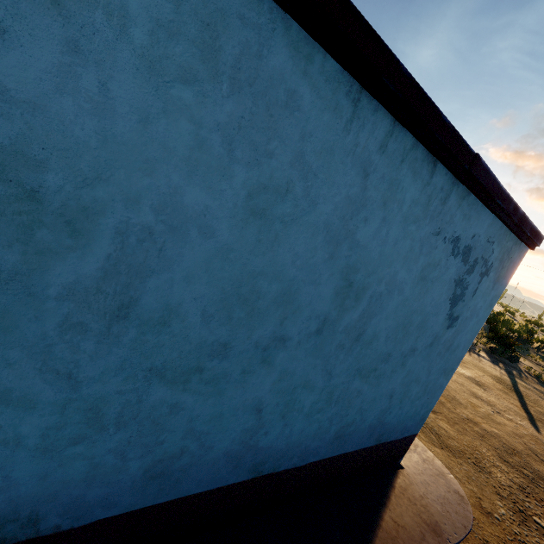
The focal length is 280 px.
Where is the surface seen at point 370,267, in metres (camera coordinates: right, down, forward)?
(1.02, -0.04, 2.85)

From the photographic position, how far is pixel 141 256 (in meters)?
1.73

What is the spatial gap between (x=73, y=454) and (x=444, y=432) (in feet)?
29.0

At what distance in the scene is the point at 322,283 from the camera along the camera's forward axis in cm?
260

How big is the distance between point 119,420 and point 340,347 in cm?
220

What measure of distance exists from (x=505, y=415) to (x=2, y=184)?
14965mm

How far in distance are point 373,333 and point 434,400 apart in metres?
3.17

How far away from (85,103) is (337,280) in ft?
7.33

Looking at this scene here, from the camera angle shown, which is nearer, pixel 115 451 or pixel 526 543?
pixel 115 451

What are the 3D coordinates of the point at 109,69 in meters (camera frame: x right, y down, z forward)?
(-0.79, -0.98, 1.33)

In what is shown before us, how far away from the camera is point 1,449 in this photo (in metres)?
1.76

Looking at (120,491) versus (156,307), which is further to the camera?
(120,491)

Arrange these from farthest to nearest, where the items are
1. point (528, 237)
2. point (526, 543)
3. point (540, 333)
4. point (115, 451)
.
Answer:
1. point (540, 333)
2. point (526, 543)
3. point (528, 237)
4. point (115, 451)

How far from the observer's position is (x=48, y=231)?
146 centimetres

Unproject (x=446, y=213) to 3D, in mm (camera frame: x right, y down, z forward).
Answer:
(1998, -671, 3143)

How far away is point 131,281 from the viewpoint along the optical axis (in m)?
1.76

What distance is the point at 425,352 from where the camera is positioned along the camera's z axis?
427cm

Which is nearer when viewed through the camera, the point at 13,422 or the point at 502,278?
the point at 13,422

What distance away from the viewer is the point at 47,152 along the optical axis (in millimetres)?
1342

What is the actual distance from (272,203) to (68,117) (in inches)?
48.5

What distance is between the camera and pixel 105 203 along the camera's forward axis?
153 centimetres

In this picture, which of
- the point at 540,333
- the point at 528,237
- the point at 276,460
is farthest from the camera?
the point at 540,333

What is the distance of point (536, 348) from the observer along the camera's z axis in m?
31.3
